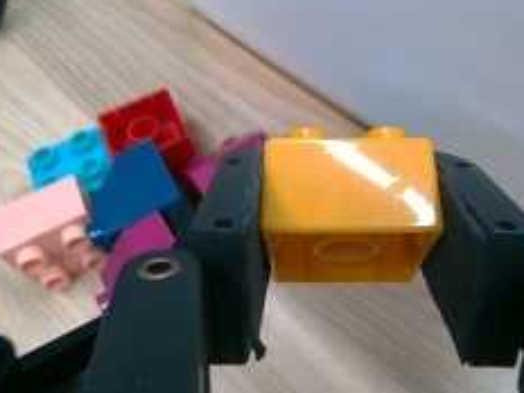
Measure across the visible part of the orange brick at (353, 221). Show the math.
Actual size: about 3.2 cm
Opposite edges: (353, 138), (353, 281)
Apparent size = 281 - 138 = 143 px
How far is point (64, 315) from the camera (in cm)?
18.1
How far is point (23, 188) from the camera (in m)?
0.216
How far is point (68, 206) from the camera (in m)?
0.170
